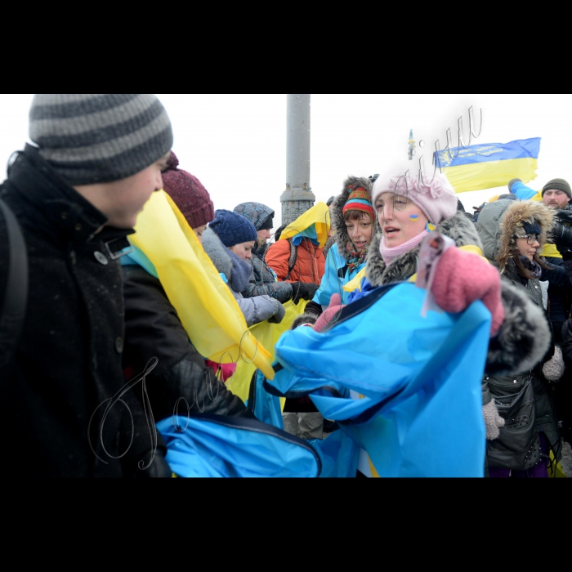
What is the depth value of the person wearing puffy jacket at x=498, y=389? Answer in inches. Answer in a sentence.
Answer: The distance from the camera to the person wearing puffy jacket at x=498, y=389 is 88.1 in.
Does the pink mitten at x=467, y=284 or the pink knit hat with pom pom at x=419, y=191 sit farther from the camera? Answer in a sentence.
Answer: Of the pink mitten at x=467, y=284 and the pink knit hat with pom pom at x=419, y=191, the one with the larger depth is the pink knit hat with pom pom.
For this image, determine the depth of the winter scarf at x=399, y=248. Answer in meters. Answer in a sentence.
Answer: The camera is separated from the winter scarf at x=399, y=248 by 1.640 m.
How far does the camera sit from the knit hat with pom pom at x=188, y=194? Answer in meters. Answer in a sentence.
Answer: From where the picture was taken, the knit hat with pom pom at x=188, y=194 is about 1.685 m away.
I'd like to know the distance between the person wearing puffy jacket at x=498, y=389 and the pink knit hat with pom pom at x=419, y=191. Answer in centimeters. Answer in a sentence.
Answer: From the person wearing puffy jacket at x=498, y=389 to the pink knit hat with pom pom at x=419, y=191 it is 104.0 cm.
